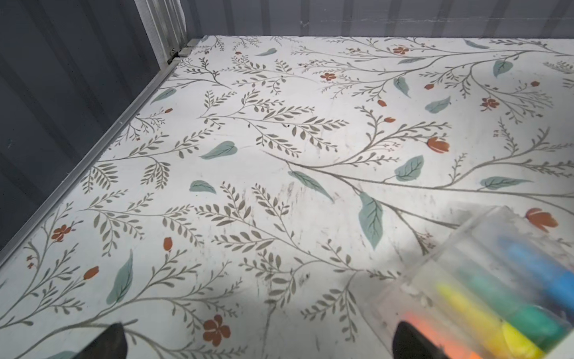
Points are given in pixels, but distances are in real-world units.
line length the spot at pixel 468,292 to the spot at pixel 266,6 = 38.9 centimeters
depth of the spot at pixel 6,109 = 22.0 centimeters
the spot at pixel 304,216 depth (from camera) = 18.5 centimeters
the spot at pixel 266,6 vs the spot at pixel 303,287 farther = The spot at pixel 266,6
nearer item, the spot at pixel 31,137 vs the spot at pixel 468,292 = The spot at pixel 468,292
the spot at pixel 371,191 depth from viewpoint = 19.7 centimeters
